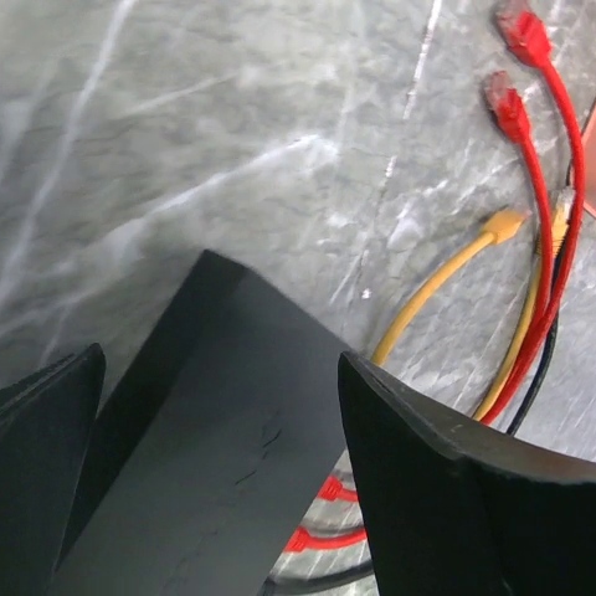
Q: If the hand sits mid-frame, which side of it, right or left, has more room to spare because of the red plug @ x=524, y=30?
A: left
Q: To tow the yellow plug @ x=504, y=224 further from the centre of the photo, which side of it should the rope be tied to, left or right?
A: right
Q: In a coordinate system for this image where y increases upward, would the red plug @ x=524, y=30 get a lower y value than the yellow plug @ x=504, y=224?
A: no
